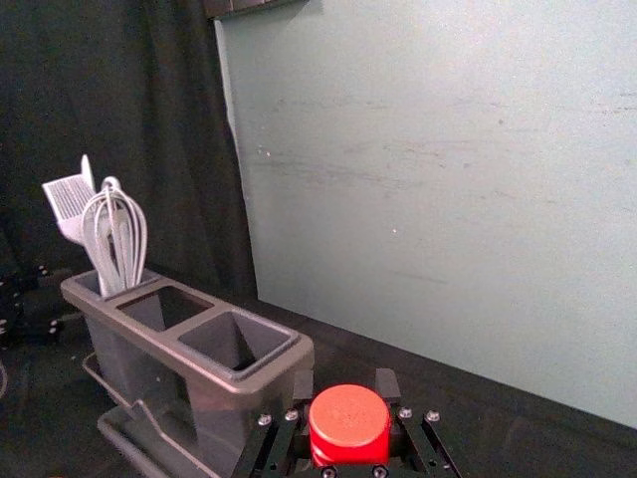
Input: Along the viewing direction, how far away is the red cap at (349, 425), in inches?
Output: Roughly 5 in from the viewpoint.
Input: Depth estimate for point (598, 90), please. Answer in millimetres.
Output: Approximately 529 mm.
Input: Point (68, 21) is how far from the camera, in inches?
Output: 28 in, roughly.
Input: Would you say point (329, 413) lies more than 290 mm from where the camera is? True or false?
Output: False.
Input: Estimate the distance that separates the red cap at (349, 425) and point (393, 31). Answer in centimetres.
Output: Straight line: 69 cm.
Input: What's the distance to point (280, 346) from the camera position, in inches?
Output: 9 in.
